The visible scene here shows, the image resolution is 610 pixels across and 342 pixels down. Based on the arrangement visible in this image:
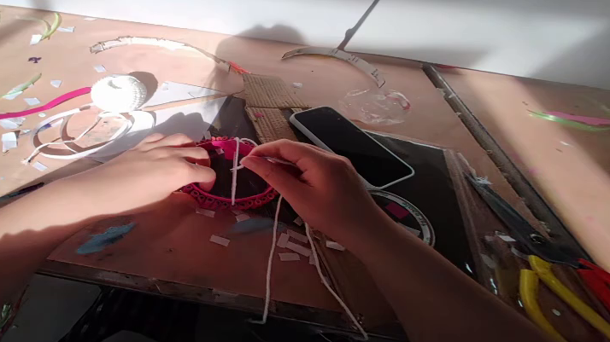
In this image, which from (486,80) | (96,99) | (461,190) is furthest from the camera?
(486,80)

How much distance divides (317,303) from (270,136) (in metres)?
0.228

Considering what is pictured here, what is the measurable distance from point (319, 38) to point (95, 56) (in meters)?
0.440

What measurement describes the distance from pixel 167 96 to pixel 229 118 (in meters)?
0.104

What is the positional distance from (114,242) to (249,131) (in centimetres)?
23.6

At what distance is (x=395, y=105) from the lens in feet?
1.655

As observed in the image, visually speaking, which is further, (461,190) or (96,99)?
(461,190)

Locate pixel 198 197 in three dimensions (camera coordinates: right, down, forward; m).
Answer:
(-0.097, 0.039, 0.264)

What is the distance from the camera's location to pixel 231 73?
0.436m

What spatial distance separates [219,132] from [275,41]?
1.212 ft

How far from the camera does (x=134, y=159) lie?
193 millimetres

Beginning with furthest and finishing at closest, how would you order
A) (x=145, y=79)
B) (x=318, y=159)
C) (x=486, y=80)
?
(x=486, y=80) > (x=145, y=79) > (x=318, y=159)

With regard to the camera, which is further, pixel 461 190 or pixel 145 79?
pixel 461 190

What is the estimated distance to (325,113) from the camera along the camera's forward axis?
0.429 meters

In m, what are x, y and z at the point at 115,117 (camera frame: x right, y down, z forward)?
(-0.233, -0.086, 0.293)

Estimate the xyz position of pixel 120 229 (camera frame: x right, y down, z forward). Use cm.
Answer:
(-16.6, 8.1, 23.3)

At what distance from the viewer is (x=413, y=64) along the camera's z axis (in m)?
0.664

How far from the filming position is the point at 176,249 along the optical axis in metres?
0.250

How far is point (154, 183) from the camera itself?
185 millimetres

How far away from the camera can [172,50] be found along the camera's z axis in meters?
0.421

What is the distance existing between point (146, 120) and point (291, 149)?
20.7cm

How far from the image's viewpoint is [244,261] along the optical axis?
27.7 cm
